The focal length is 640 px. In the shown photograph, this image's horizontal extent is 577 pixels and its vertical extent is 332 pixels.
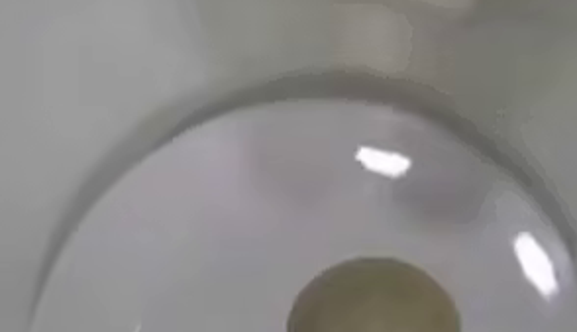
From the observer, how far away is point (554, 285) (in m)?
0.359

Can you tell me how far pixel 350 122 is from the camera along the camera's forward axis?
0.354m

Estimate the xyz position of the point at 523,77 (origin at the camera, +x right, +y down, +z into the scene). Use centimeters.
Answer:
(14.3, -5.3, 38.5)

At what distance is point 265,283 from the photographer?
36.1 centimetres

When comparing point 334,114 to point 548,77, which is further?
point 548,77

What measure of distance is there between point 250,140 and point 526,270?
0.574 feet

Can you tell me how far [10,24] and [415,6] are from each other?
0.228 metres

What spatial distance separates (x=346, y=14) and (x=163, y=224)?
16.0 centimetres

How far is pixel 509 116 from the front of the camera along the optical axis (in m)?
0.383

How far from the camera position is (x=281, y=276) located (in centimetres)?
36.2

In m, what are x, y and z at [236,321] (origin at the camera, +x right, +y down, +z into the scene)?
(-0.029, 0.087, 0.358)

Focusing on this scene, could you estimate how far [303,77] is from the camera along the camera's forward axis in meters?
0.377

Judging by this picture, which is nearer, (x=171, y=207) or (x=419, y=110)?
(x=171, y=207)

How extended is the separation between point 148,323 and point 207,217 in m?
0.066

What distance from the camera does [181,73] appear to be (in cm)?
37.3

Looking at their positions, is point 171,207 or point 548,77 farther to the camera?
point 548,77

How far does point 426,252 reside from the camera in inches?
14.46

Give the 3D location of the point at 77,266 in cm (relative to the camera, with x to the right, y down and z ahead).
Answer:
(-10.8, 5.2, 33.5)

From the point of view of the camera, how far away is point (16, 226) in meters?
0.361

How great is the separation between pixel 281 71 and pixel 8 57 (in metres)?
0.149

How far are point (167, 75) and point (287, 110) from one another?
0.245 ft
